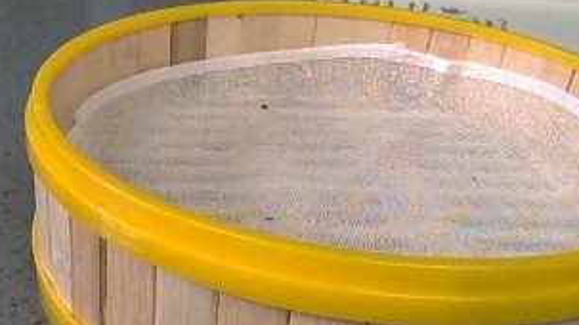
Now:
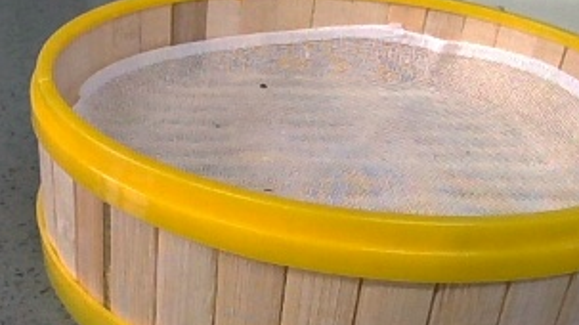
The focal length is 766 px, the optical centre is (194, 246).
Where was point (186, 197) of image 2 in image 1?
[185, 236]
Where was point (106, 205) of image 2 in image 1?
[102, 240]
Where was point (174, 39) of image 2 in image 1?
[173, 59]
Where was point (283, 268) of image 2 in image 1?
[286, 311]
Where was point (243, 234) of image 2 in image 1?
[245, 275]
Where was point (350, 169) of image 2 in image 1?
[354, 195]
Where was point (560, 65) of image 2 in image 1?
[568, 88]
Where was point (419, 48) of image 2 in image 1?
[423, 68]
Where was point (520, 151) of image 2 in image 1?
[527, 177]
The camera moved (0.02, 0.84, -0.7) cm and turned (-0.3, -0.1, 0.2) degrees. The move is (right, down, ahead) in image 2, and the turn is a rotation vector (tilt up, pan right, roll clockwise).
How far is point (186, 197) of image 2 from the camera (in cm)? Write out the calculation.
Match in image 1: (185, 236)
Lens distortion: small
Corrected for the turn = (185, 236) rotated by (0.3, 0.1, -0.2) degrees = (186, 232)
Disparity in y = 232 − 197 = 35 px
Pixels from centre = 232 − 246 = -14 px
Depth = (focal length × move down − pixels from centre × move ahead) / disparity = (766 × 0.84 − (-14) × (-0.7)) / 35 = (643.44 − 9.8) / 35 = 633.64 / 35 = 18.1 cm
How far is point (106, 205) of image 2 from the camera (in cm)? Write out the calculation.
Match in image 1: (102, 240)
Lens distortion: small
Corrected for the turn = (102, 240) rotated by (0.3, 0.1, -0.2) degrees = (103, 236)
Disparity in y = 236 − 205 = 31 px
Pixels from centre = 236 − 246 = -10 px
Depth = (focal length × move down − pixels from centre × move ahead) / disparity = (766 × 0.84 − (-10) × (-0.7)) / 31 = (643.44 − 7) / 31 = 636.44 / 31 = 20.5 cm
